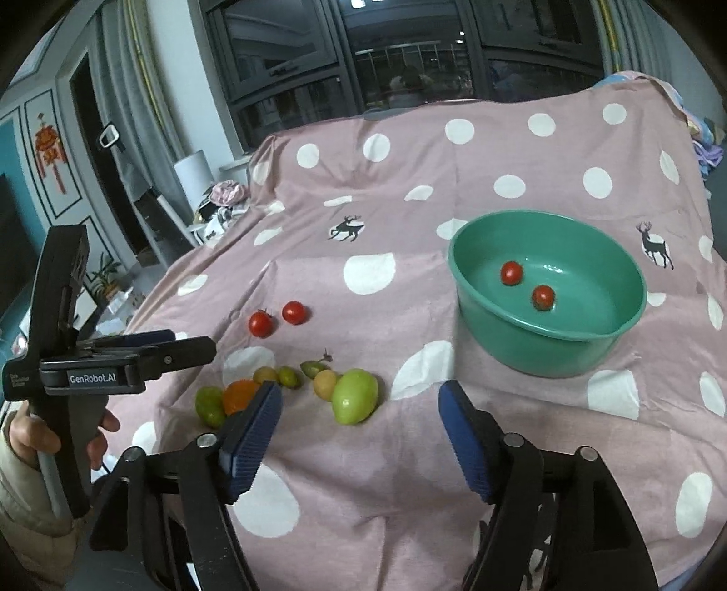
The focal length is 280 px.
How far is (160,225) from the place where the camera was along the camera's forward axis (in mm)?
1148

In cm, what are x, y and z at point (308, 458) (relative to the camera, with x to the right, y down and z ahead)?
(-4.2, 11.8, 20.0)

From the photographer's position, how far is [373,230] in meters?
0.483

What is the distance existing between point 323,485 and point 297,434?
0.235ft

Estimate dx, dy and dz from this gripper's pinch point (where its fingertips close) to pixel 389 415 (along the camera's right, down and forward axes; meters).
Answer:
(0.020, 0.043, 0.073)

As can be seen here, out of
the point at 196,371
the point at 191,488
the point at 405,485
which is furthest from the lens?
the point at 196,371

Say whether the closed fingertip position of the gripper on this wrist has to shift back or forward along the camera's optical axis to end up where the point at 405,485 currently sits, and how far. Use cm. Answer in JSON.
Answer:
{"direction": "forward", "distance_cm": 2.0}

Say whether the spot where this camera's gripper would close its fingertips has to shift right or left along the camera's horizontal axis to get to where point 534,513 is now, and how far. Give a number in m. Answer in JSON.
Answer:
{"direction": "right", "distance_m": 0.037}

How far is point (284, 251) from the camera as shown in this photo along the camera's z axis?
48.9cm

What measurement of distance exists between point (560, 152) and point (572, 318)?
0.428 metres

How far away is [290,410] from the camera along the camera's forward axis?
24.6 cm

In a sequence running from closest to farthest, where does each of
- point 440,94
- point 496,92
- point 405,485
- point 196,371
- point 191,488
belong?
point 191,488 < point 405,485 < point 196,371 < point 496,92 < point 440,94

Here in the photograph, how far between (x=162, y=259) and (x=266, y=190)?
113.3 centimetres

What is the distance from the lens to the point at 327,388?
0.779 ft

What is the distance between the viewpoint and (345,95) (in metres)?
0.983

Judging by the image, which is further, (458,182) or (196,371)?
(458,182)

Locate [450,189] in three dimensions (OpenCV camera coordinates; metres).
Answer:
(0.189, -0.255, 0.528)

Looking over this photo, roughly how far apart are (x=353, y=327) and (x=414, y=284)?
86 millimetres

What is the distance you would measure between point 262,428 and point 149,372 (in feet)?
0.308

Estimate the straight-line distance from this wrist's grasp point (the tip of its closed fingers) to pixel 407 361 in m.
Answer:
0.130

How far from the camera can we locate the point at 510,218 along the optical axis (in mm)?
289

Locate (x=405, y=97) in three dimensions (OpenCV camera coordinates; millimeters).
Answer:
(209, -994, 1013)

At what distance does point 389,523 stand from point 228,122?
1.651 metres

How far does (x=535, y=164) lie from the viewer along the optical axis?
1.466ft

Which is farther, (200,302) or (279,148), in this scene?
(279,148)

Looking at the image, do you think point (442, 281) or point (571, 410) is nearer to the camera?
point (571, 410)

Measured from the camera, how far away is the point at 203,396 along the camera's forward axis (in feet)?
0.763
